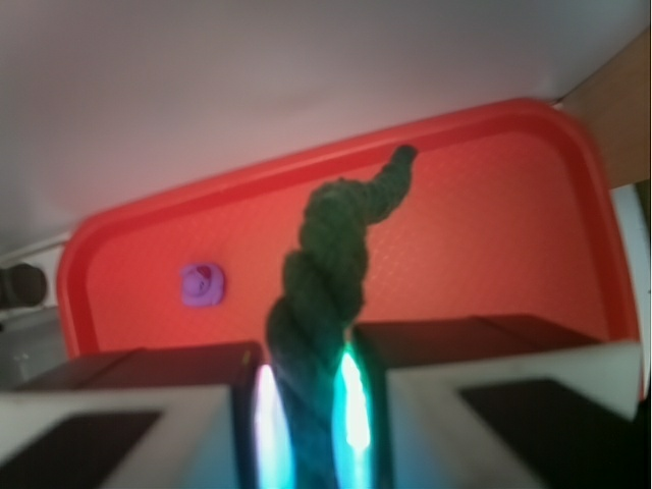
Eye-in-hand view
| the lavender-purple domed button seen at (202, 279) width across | 28 millimeters. |
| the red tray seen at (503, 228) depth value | 222 millimeters. |
